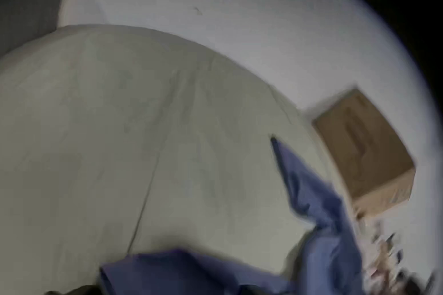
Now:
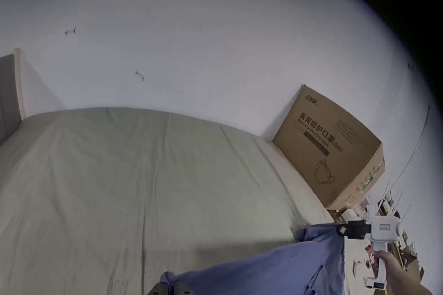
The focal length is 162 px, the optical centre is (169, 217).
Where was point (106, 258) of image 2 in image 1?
[118, 103]
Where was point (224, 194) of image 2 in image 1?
[272, 120]
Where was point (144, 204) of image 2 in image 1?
[184, 82]
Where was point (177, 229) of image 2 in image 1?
[223, 114]
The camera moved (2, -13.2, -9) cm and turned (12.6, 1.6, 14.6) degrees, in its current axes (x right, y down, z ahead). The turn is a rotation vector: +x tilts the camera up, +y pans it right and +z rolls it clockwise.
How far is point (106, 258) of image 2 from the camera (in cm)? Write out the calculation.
In image 1: (118, 103)
Lens distortion: too large to triangulate
Depth by eye ≈ 24.1 cm
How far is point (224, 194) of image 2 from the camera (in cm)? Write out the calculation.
In image 1: (272, 120)
Lens distortion: too large to triangulate
Depth by eye ≈ 39.6 cm
